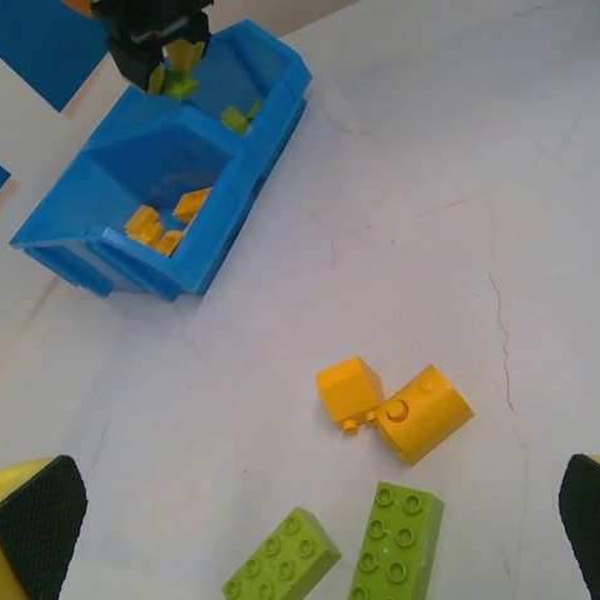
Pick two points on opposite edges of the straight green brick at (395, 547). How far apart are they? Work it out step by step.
True span ≈ 3.4 cm
Edges: (364, 540), (432, 556)
Apparent span = √((432 - 364)² + (556 - 540)²) = 70 px
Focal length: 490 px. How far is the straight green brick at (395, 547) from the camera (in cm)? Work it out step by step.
Distance from the camera = focal length · true span / apparent span = 490 · 3.4 / 70 = 23.8 cm
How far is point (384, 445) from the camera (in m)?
0.295
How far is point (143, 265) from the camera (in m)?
0.461
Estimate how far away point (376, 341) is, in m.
0.342
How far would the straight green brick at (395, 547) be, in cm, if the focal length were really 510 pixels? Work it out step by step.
Distance from the camera = focal length · true span / apparent span = 510 · 3.4 / 70 = 24.8 cm
